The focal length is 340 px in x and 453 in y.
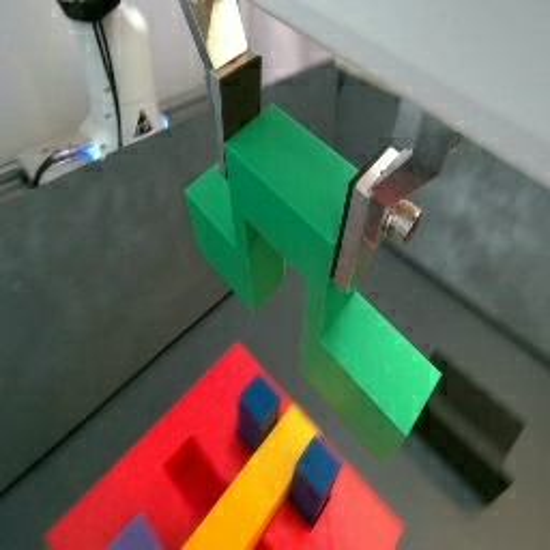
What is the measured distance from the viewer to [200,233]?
23.7 centimetres

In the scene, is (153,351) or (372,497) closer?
(372,497)

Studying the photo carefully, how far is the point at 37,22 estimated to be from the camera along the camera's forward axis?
0.673 metres

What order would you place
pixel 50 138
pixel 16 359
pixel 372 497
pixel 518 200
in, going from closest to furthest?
pixel 372 497 → pixel 16 359 → pixel 518 200 → pixel 50 138

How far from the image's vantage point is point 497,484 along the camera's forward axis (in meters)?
0.369

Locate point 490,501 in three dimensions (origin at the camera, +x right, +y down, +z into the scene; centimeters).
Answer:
(25.7, 19.4, 38.4)

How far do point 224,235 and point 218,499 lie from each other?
228mm

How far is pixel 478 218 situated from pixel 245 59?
0.564 meters

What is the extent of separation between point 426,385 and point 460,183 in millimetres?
525

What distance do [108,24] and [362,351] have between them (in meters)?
0.517

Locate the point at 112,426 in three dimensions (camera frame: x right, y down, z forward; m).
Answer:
(-0.188, 0.135, 0.404)

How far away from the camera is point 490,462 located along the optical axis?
14.38 inches

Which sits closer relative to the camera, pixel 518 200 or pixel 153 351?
pixel 153 351

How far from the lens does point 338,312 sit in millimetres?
177

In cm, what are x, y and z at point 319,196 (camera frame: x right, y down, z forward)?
(2.1, -2.5, 13.8)

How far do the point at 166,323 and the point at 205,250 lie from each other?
24.8cm

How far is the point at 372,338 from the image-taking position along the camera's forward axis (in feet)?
0.568

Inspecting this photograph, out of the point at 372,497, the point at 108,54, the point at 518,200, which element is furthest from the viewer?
the point at 518,200

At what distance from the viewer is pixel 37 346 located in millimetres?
375

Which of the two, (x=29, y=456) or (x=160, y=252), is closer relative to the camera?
(x=29, y=456)

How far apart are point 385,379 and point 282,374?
1.013ft

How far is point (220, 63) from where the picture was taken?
0.457ft

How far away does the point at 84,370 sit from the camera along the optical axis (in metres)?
0.403
